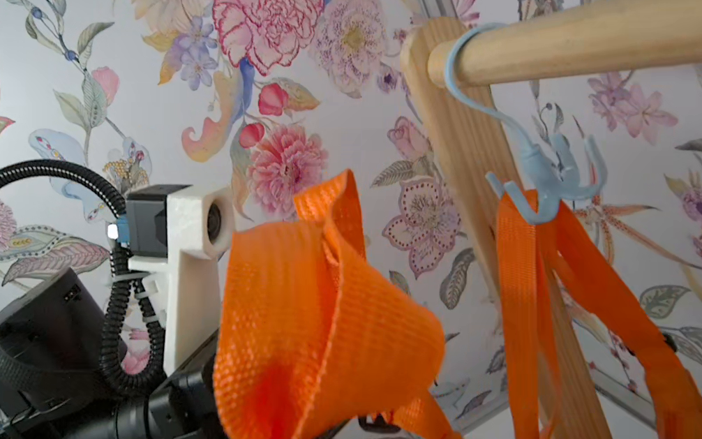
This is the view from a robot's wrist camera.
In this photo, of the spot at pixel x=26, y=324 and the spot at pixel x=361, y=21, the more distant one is the spot at pixel x=361, y=21.
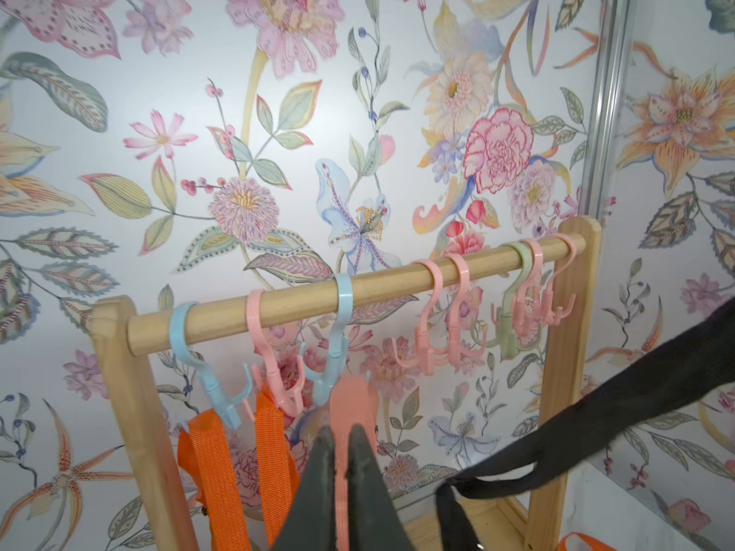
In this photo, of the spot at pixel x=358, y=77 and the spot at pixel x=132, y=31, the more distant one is the spot at pixel x=358, y=77.
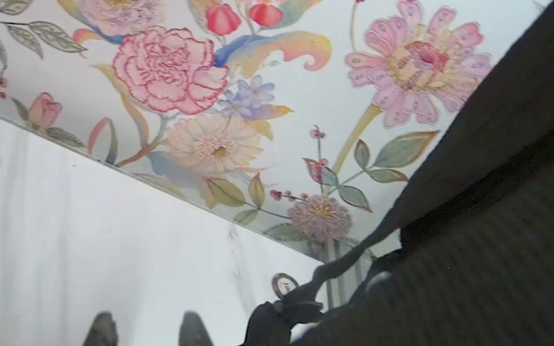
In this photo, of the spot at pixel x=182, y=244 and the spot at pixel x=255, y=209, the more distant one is the spot at pixel x=255, y=209.
